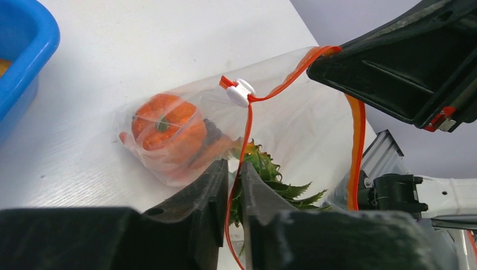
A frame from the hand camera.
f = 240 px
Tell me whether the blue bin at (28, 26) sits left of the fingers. Yes.
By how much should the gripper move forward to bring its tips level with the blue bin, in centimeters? 15.2 cm in the pointing direction.
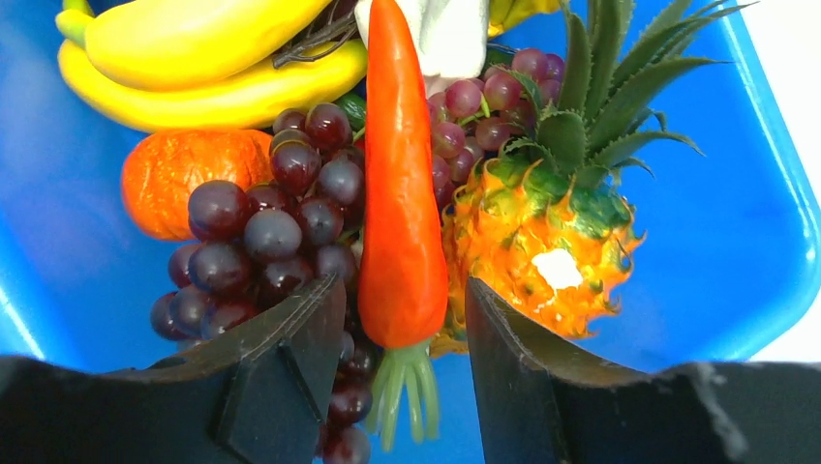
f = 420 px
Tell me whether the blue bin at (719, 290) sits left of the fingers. No.
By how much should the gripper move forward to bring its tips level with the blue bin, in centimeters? 3.1 cm in the pointing direction.
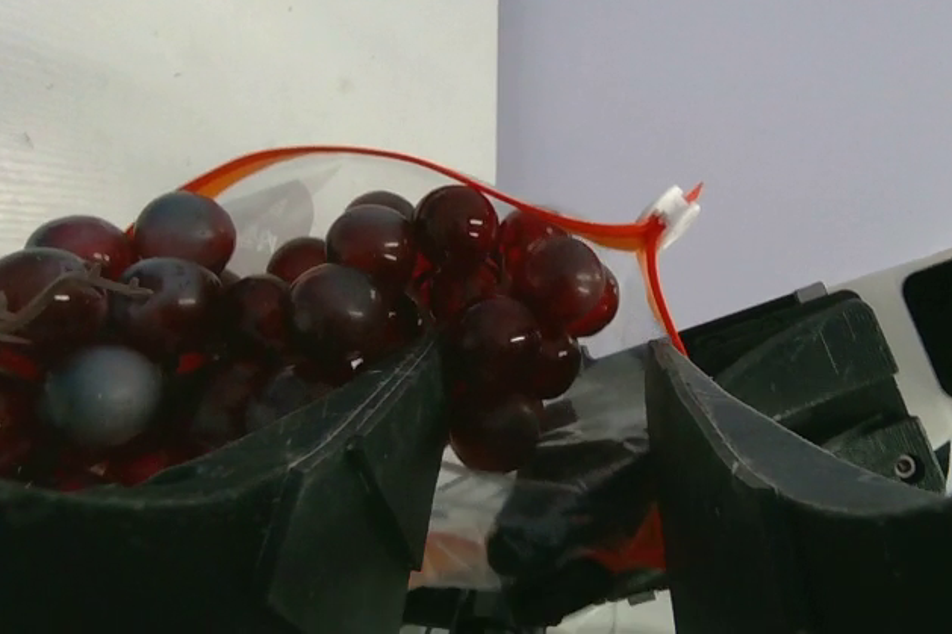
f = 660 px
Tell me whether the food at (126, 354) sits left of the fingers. Yes.
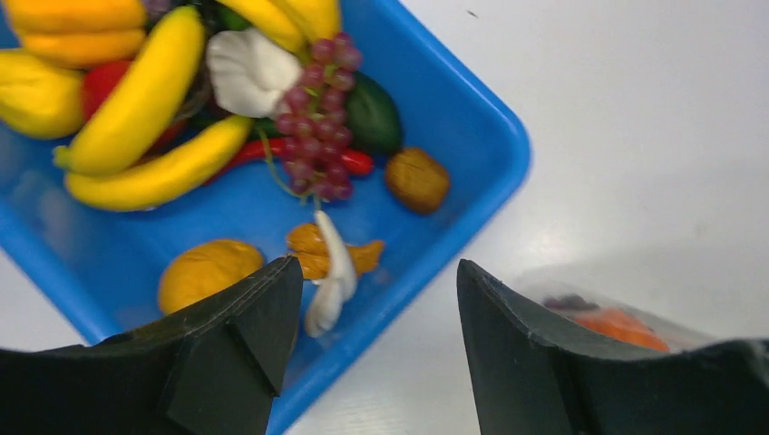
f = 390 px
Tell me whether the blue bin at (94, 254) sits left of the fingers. Yes.
